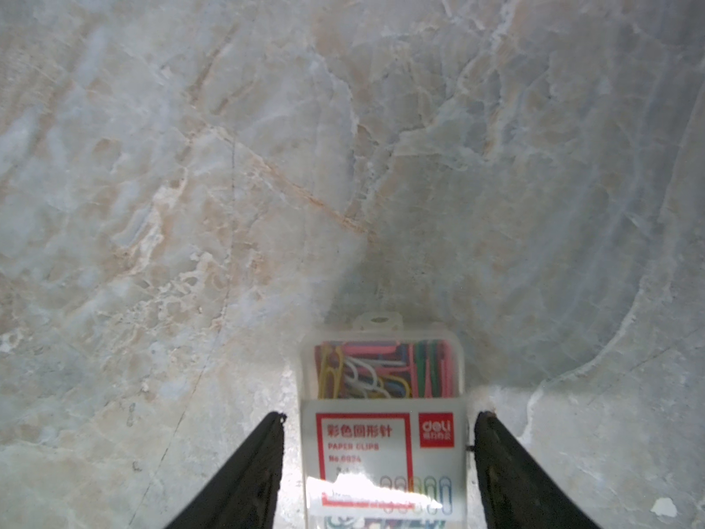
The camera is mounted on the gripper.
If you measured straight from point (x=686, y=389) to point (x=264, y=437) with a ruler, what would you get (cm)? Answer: About 14.4 centimeters.
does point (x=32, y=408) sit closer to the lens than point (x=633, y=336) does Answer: No.
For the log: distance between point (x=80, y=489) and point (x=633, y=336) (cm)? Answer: About 23.1 centimeters.
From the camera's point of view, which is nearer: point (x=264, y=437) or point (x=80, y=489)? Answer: Point (x=264, y=437).
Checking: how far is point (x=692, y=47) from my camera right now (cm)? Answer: About 8.9 centimeters.
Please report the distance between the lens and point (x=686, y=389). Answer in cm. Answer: About 9.7 centimeters.
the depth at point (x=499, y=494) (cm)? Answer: About 8.0 centimeters.
